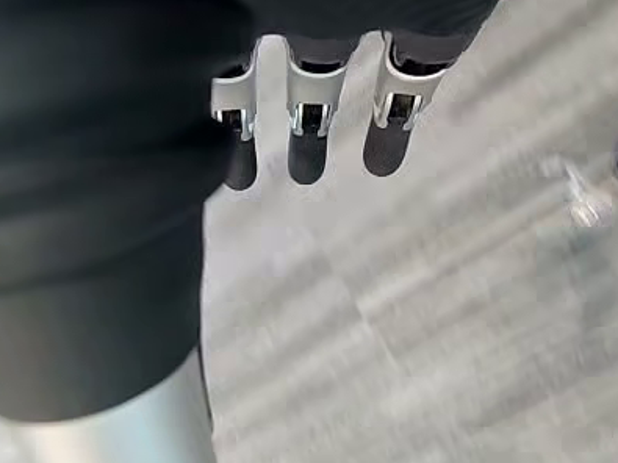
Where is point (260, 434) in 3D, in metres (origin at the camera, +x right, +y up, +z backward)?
(-0.066, -0.274, -0.641)

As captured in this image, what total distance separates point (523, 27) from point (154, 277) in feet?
1.975

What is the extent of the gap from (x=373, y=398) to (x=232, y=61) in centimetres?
58.9

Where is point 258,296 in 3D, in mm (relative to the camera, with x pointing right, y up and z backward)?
(-69, -89, -644)

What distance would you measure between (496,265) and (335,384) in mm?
244

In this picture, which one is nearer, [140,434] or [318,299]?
[140,434]

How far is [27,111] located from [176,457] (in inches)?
2.05

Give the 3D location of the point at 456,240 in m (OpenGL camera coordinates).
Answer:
(0.171, -0.010, -0.569)

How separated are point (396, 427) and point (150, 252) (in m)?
0.591

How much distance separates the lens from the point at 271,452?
25.04 inches

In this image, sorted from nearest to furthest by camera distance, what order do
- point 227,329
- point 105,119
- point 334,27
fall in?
1. point 105,119
2. point 334,27
3. point 227,329

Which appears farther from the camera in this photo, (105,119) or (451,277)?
(451,277)

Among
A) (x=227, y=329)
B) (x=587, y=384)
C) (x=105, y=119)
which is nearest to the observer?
(x=105, y=119)

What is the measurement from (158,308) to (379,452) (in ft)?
1.971

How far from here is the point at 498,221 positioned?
557 millimetres

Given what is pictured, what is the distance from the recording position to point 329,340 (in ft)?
2.011

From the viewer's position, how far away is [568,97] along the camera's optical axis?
0.536 meters

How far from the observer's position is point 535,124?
0.546 m

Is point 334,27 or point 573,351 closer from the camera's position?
point 334,27

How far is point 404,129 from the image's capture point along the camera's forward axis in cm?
16.0

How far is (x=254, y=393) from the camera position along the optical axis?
644 mm

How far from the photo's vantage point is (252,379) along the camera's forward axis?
2.117ft

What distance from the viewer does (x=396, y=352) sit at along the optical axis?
588mm
